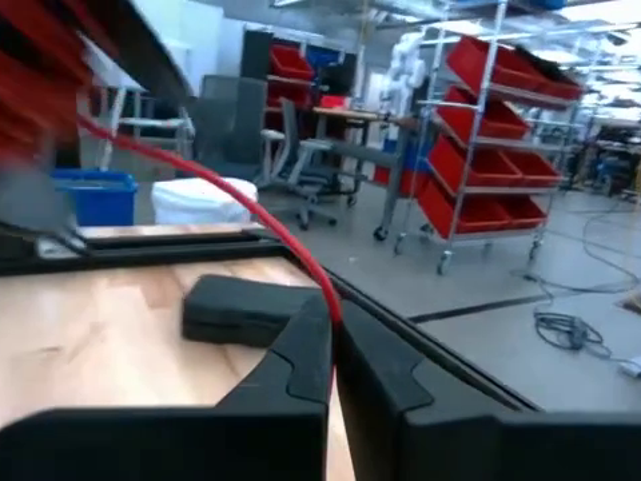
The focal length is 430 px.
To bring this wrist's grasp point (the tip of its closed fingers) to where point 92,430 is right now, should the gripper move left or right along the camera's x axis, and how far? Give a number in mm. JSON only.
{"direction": "left", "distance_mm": 21}

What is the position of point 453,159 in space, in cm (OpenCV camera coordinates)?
(88.4, -54.2, 296.9)

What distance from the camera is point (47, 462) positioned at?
0.112ft

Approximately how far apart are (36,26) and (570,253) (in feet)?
13.950

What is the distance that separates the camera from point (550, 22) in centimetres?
318.8

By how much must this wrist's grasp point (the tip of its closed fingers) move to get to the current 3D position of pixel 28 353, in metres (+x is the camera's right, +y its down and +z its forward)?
(-0.255, 0.078, 0.244)

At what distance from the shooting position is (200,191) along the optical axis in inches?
66.13

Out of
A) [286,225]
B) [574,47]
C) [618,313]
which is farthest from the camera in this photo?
[574,47]

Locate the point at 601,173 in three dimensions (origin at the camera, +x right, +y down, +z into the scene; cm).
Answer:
(303.9, -73.2, 487.9)

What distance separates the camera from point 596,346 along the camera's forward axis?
2305 millimetres

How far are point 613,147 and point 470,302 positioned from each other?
11.040 feet

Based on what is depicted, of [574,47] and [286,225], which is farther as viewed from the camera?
[574,47]

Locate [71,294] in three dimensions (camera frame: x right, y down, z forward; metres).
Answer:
(-0.278, 0.060, 0.462)

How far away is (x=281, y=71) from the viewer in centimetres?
432.6

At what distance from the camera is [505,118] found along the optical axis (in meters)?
2.992

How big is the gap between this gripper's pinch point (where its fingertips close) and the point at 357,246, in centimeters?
322.8

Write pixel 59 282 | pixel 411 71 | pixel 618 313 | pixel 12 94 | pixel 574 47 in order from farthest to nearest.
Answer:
pixel 574 47 → pixel 411 71 → pixel 618 313 → pixel 59 282 → pixel 12 94

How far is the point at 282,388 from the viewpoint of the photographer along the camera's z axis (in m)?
0.062

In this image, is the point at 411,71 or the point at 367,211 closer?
the point at 411,71

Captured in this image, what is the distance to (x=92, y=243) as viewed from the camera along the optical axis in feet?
1.830

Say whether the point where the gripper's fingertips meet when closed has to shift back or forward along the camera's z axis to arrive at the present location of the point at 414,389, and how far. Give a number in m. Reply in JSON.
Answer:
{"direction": "back", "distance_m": 0.045}

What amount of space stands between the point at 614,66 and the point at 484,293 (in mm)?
3320

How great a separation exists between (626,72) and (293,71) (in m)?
3.376

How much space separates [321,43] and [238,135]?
8.743ft

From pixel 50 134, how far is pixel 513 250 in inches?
162.11

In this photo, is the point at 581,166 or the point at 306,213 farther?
the point at 581,166

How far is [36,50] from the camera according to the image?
0.210 feet
